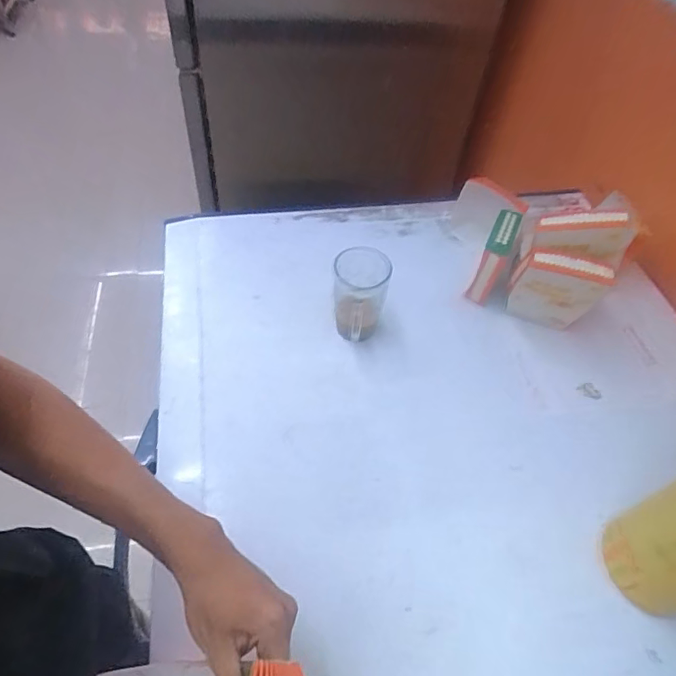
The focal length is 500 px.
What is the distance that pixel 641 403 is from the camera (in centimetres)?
71.1

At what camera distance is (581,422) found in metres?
0.684

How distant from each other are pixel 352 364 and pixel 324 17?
3.190 feet

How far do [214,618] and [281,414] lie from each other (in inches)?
11.66

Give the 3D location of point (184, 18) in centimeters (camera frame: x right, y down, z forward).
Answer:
(-32.5, -67.5, 104.7)

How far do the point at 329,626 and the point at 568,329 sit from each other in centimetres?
54.8

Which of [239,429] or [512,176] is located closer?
[239,429]

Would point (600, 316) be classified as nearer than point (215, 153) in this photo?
Yes

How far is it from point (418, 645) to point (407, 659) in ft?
0.060

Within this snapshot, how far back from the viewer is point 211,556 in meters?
0.400

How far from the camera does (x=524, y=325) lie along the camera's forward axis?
2.488ft

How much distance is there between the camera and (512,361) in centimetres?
71.8

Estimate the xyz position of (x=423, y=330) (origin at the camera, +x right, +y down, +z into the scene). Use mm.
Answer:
(129, -11, 749)

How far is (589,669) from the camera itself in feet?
1.650

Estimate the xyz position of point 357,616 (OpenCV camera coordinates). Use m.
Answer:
(0.021, 0.288, 0.512)

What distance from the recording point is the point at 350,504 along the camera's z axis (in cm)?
58.1

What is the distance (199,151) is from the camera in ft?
5.001

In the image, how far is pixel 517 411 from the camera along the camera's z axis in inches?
26.65

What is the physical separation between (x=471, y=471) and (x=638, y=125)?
0.869m

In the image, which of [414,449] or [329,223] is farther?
[329,223]

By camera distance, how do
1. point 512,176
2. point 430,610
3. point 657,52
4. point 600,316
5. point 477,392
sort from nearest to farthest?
point 430,610 < point 477,392 < point 600,316 < point 657,52 < point 512,176

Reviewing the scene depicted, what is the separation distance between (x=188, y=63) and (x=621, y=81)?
0.916 meters

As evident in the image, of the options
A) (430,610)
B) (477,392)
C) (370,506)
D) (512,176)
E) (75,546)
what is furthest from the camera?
(512,176)
